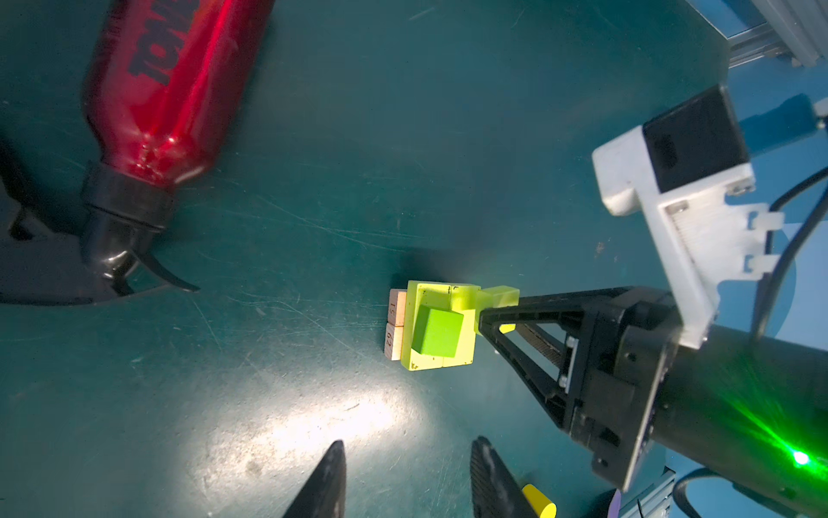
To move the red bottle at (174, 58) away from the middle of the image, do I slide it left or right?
Left.

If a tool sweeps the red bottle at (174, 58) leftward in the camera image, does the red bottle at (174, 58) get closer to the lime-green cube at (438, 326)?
No.

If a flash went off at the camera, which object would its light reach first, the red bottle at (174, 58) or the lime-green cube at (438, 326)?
The red bottle.

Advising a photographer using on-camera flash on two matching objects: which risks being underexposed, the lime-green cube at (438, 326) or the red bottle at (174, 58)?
The lime-green cube.

